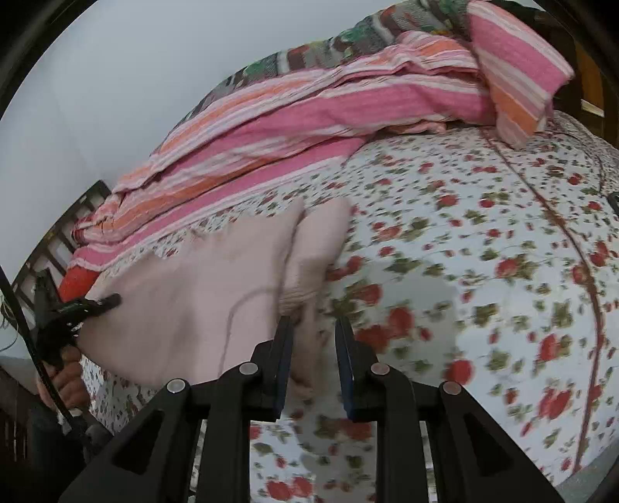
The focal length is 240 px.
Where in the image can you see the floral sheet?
(484,271)

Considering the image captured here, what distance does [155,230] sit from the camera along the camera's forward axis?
0.578 m

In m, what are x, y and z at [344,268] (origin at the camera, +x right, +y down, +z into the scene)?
(0.026, 0.004, 0.206)

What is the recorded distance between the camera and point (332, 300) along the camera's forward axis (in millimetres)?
185

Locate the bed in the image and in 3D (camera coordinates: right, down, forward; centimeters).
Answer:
[412, 183], at (12.4, -10.0, 27.2)

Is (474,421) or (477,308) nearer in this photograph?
(474,421)

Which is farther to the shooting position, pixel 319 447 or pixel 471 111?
pixel 471 111

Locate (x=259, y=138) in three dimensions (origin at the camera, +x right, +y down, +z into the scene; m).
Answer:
(-0.114, -0.260, 0.440)

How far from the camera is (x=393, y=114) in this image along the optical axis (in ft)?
1.185

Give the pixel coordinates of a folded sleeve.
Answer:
[317, 248]

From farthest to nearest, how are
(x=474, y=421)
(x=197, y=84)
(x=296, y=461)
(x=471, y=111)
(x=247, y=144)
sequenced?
(x=197, y=84), (x=247, y=144), (x=471, y=111), (x=296, y=461), (x=474, y=421)

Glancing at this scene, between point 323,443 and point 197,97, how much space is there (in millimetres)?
888

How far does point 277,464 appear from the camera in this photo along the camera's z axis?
0.121m

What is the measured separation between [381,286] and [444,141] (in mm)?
343

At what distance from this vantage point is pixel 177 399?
5.9 cm

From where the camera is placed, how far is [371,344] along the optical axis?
0.481ft

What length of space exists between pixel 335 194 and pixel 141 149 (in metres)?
0.990

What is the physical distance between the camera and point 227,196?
1.570 ft

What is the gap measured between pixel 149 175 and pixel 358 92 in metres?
0.566

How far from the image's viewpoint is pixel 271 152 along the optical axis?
46.2 cm
